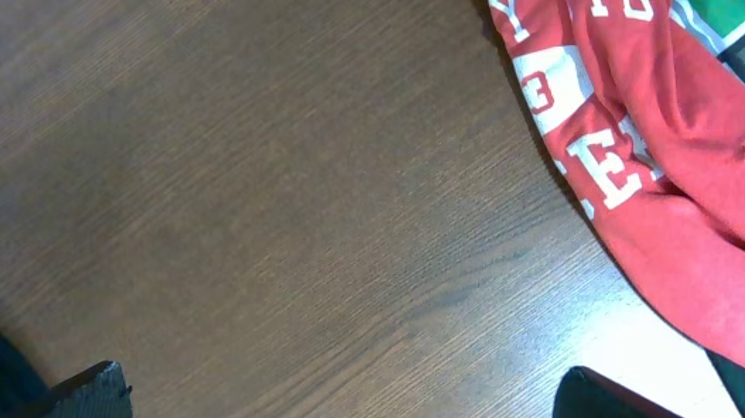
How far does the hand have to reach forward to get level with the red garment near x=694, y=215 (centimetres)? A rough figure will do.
roughly 20 cm
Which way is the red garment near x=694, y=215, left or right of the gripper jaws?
right
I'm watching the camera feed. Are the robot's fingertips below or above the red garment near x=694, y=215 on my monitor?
below
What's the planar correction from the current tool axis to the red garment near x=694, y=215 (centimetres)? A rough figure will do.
right by 23 cm, then down by 5 cm
